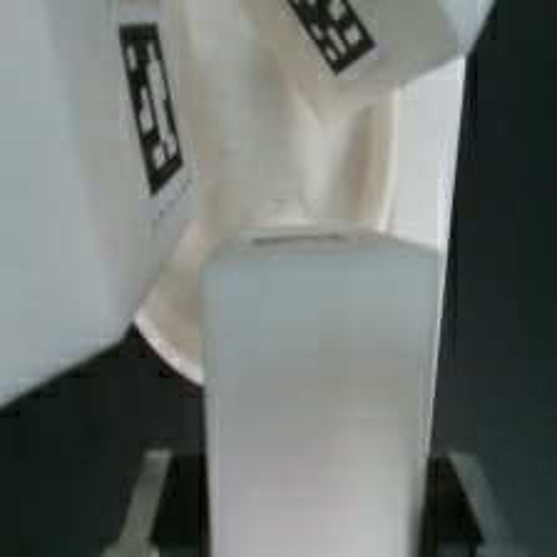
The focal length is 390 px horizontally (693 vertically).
Of the two, pixel column 227, row 73 and the upright white leg block located at column 319, row 374, the one nearest the camera is the upright white leg block located at column 319, row 374.
The estimated depth of the round seat located at column 394, row 187 from the camera is 138mm.
Pixel column 451, row 150 has a depth from the camera of 135mm.
